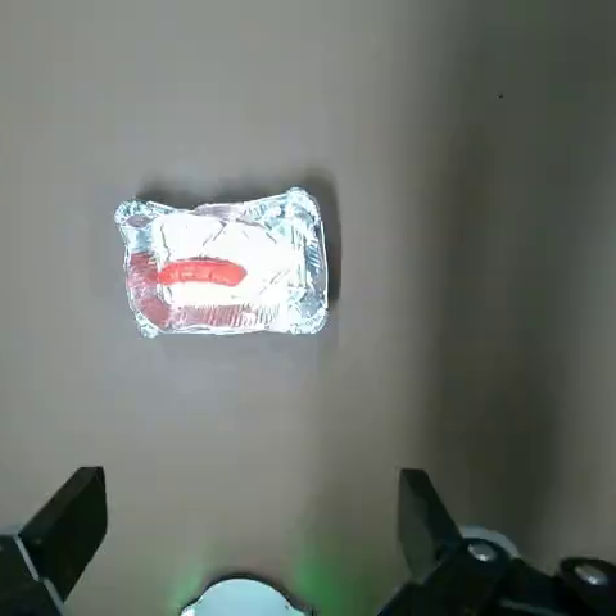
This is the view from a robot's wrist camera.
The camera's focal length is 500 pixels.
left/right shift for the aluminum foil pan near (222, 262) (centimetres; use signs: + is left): 6.7
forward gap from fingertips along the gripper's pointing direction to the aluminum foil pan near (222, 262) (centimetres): 42.6
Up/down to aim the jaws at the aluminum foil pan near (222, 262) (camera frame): up
